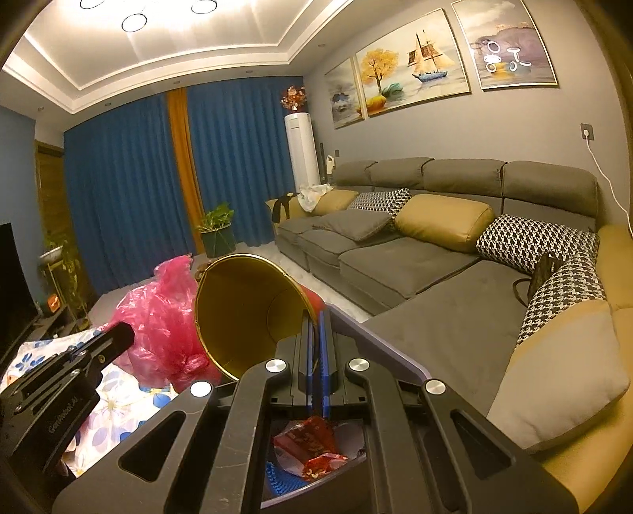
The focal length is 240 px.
**Question:** I want the one farther from the camera, the long grey sofa @ <415, 245> or the bin @ <380, 340>.
A: the long grey sofa
B: the bin
**Answer:** A

**Question:** From where the camera sits, does the spot at pixel <327, 142> lie nearer than the spot at pixel <137, 368>?
A: Yes
B: No
**Answer:** B

**Question:** Along the viewing direction, how far away is the spot at pixel <368, 241>?
A: 34.9 inches
B: 62.3 inches
C: 19.5 inches
D: 10.9 inches
**Answer:** B

**Question:** From the camera, how far is the spot at pixel <483, 161>?
A: 9.8 inches
B: 47.1 inches
C: 103.1 inches
D: 21.5 inches
**Answer:** B

**Question:** Is the spot at pixel <219, 129> set back farther from the camera than the spot at pixel <442, 327>?
A: Yes
B: No
**Answer:** A

**Question:** What is the depth value of the spot at pixel <277, 328>?
A: 14.9 inches
B: 23.7 inches
C: 9.3 inches
D: 5.9 inches
**Answer:** D

**Question:** Could you tell me how far apart the spot at pixel <368, 241> and the long grey sofa @ <415, 245> really are?
A: 19.2 inches
B: 12.6 inches
C: 29.1 inches
**Answer:** B

